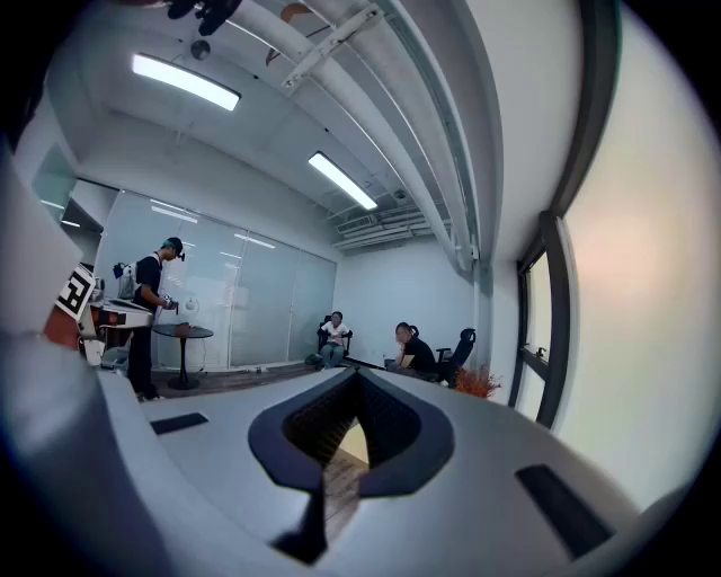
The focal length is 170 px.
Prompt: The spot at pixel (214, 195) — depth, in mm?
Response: About 2130 mm

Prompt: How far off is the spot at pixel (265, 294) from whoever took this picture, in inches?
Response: About 113.6 in

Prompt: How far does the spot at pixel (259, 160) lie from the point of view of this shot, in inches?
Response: About 90.4 in

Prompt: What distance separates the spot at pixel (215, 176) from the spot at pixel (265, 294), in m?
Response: About 2.293 m

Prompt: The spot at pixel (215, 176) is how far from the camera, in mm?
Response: About 2086 mm

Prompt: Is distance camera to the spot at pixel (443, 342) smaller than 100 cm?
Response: No

